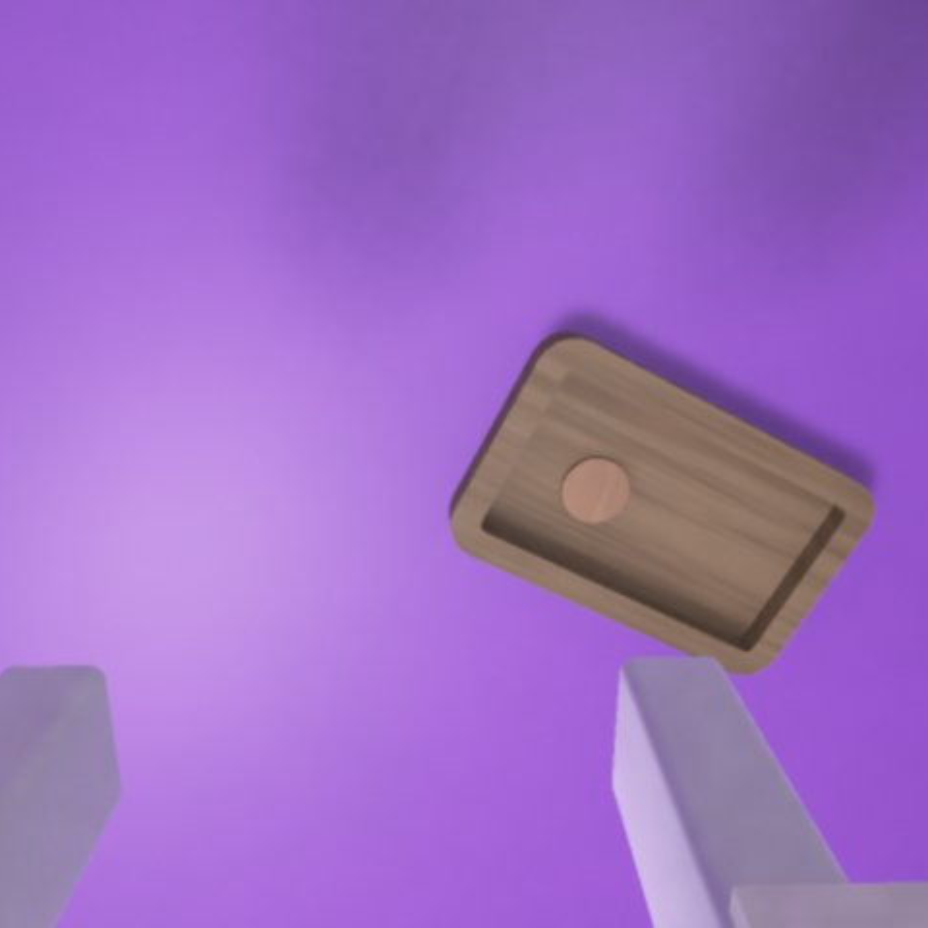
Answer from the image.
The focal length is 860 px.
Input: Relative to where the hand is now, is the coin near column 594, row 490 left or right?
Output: right
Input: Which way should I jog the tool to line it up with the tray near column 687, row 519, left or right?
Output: right
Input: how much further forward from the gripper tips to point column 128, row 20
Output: 4.3 inches
